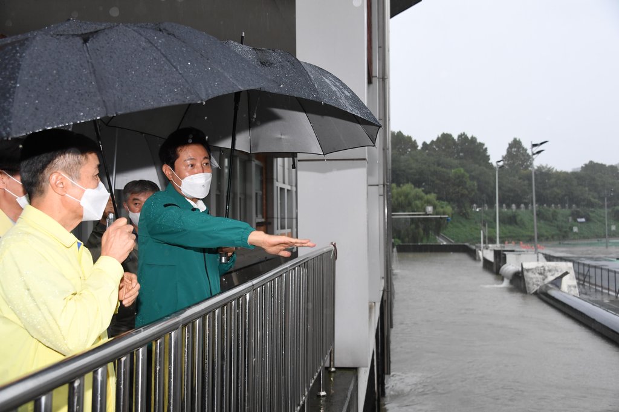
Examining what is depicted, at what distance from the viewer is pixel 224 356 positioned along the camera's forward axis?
2.14 metres

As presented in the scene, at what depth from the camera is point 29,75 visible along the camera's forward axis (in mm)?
1622

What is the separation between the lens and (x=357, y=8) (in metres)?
5.19

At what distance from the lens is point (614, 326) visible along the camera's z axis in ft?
59.7

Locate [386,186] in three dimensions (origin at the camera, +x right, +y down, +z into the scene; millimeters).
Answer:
(1786, -441, 14180)

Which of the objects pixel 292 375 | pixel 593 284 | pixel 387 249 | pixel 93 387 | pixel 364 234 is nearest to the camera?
pixel 93 387

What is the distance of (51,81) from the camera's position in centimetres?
167

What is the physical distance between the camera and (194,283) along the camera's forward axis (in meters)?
2.66

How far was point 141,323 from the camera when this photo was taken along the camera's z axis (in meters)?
2.69

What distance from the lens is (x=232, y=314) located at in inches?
86.6

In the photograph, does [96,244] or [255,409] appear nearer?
[255,409]

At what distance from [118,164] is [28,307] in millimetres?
2916

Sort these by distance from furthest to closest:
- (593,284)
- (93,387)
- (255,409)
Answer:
(593,284)
(255,409)
(93,387)

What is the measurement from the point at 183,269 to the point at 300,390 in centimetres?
123

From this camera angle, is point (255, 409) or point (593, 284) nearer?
point (255, 409)

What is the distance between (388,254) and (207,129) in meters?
11.1

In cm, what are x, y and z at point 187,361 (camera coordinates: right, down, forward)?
(-36, 45, 179)

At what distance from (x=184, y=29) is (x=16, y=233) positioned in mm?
1008

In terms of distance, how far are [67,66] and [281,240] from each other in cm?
99

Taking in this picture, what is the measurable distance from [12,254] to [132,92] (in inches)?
23.4

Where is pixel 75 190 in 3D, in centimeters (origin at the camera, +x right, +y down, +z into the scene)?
(-68, -4, 178)

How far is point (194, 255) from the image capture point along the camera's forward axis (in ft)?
8.91

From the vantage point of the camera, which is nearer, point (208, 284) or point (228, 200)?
point (208, 284)
